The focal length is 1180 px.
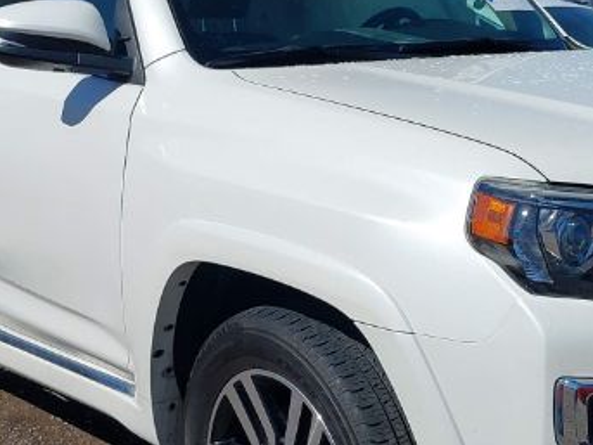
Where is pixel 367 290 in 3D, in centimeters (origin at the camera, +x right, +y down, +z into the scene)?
(15, 14, 240)

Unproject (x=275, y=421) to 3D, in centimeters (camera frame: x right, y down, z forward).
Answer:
(-5, 47, 278)

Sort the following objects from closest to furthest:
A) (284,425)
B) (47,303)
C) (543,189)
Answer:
(543,189) < (284,425) < (47,303)

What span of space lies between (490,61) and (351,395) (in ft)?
4.47

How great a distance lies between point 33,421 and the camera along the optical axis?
4579mm

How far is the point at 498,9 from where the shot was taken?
161 inches

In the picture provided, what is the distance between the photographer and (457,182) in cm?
234

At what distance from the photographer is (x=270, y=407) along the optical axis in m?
2.79

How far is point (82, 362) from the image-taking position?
11.2 ft

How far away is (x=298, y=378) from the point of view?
2.59 m

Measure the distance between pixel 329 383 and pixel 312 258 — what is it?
10.5 inches

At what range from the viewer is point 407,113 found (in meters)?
2.65

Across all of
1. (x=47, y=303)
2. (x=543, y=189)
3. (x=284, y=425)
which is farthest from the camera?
(x=47, y=303)

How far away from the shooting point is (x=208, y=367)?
2.88 metres

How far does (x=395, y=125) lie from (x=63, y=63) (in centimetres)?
112

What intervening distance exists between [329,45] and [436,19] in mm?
573

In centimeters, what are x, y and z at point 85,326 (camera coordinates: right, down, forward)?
(-59, 29, 337)

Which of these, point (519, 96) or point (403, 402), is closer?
point (403, 402)

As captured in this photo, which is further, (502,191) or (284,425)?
(284,425)

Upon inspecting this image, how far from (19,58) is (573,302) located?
176 cm

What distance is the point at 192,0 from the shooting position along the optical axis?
10.9 ft

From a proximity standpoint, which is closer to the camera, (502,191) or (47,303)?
(502,191)

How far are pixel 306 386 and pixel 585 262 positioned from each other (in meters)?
0.69
